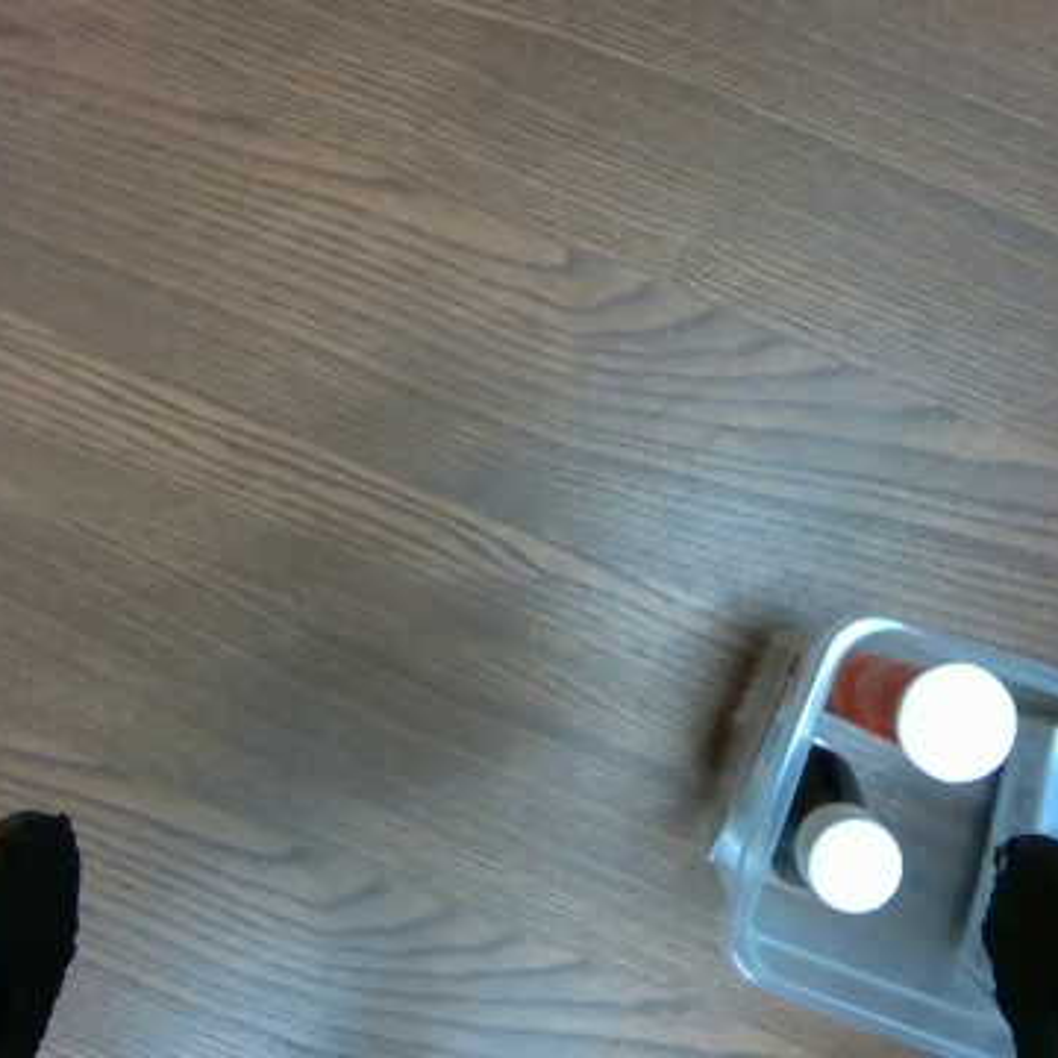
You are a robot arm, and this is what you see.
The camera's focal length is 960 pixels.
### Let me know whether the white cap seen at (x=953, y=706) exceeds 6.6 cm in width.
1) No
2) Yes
1) No

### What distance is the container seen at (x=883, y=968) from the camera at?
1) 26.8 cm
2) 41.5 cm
2) 41.5 cm

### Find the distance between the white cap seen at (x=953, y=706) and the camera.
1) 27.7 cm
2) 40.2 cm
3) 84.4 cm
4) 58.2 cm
1) 27.7 cm

